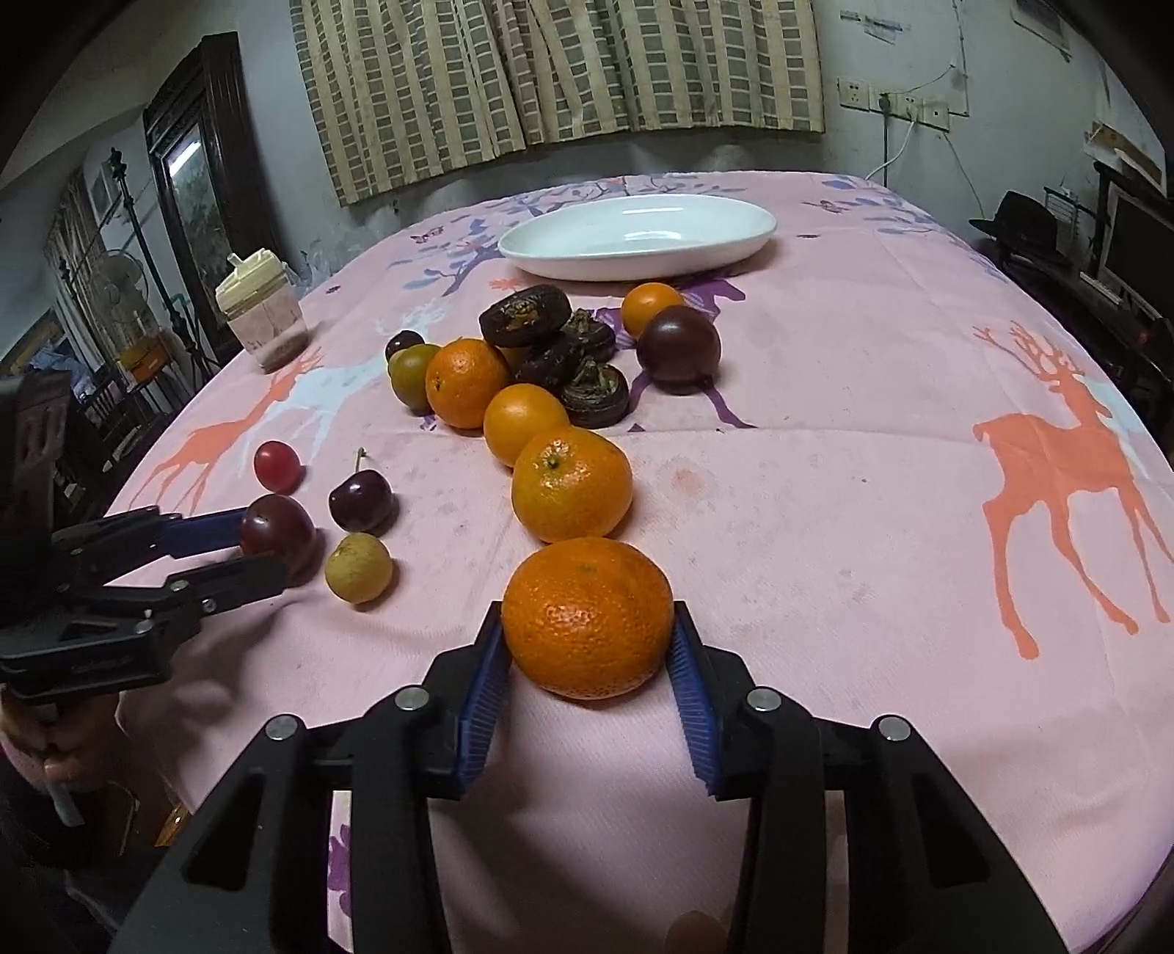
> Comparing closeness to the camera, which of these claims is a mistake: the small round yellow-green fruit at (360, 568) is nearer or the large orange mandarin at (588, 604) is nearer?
the small round yellow-green fruit is nearer
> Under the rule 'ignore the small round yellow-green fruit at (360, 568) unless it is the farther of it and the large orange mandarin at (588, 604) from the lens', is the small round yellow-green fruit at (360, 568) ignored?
no
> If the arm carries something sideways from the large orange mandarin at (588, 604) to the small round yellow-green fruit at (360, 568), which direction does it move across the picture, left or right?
left
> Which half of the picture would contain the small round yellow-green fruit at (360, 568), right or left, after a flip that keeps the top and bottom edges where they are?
right
